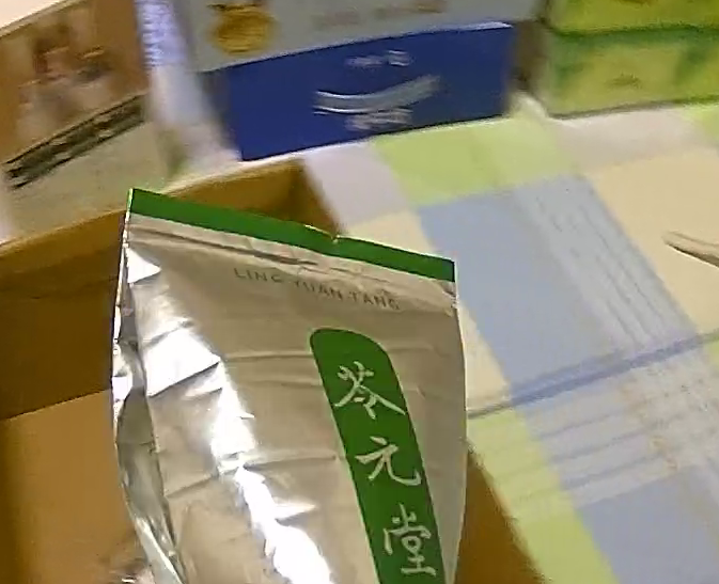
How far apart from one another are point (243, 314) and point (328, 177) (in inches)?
18.17

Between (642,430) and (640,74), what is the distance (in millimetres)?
345

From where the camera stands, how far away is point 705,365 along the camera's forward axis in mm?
480

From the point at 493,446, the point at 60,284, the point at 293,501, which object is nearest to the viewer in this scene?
the point at 293,501

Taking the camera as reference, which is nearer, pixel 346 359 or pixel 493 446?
pixel 346 359

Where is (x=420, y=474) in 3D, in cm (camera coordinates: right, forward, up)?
(1.1, 13.8, -3.2)

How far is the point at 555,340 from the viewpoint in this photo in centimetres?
49.3

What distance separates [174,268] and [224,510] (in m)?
0.047

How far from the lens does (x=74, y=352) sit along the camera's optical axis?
42.8 centimetres

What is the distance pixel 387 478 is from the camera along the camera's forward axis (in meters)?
0.134

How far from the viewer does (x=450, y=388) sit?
159mm

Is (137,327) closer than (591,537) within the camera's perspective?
Yes

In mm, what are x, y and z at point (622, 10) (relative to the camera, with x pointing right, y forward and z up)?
(213, 594, 235)

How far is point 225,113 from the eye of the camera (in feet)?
1.956

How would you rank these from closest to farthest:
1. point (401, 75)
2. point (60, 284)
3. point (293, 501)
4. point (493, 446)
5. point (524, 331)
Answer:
point (293, 501)
point (60, 284)
point (493, 446)
point (524, 331)
point (401, 75)

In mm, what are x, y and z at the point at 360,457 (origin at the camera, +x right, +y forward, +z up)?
(0, 135, -28)

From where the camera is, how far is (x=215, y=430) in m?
0.131

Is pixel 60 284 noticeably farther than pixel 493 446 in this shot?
No

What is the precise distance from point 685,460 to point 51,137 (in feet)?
1.457

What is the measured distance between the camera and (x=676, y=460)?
432mm

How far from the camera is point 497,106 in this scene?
0.646m

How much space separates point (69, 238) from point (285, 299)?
260 mm

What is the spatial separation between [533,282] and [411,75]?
0.191 m
